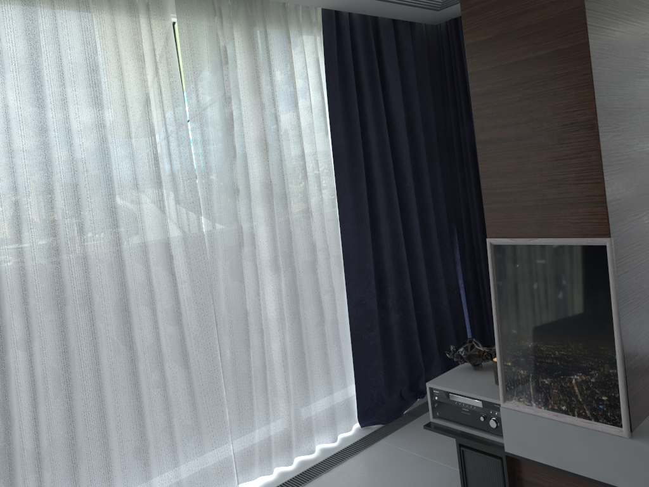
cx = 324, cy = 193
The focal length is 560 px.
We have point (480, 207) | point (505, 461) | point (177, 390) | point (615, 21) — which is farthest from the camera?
point (480, 207)

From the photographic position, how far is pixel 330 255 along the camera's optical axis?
3399 mm

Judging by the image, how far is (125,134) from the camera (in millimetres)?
2563

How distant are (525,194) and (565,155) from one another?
221mm

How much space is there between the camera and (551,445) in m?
2.17

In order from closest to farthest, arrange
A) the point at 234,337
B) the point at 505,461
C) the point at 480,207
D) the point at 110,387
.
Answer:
the point at 505,461, the point at 110,387, the point at 234,337, the point at 480,207

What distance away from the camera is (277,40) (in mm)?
3190

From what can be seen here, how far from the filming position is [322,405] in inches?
128

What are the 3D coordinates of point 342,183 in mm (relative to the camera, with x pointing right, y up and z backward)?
(111, 61, -3426)

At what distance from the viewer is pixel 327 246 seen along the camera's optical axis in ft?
10.9

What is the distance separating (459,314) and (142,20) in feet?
9.56

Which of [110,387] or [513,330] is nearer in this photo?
[513,330]

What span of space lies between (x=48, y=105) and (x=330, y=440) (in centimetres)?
233

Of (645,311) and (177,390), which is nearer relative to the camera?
(645,311)

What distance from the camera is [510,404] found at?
2.30 meters

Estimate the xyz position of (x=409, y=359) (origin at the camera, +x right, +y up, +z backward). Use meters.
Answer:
(0.57, -1.11, -3.75)

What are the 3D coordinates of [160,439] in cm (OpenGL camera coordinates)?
(-77, -115, -261)

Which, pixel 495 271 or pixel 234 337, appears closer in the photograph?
pixel 495 271

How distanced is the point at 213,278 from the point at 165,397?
23.4 inches

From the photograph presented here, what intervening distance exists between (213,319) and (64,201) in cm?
91

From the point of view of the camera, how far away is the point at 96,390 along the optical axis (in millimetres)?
2405

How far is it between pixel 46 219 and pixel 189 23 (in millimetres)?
1184

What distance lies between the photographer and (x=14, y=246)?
224 cm
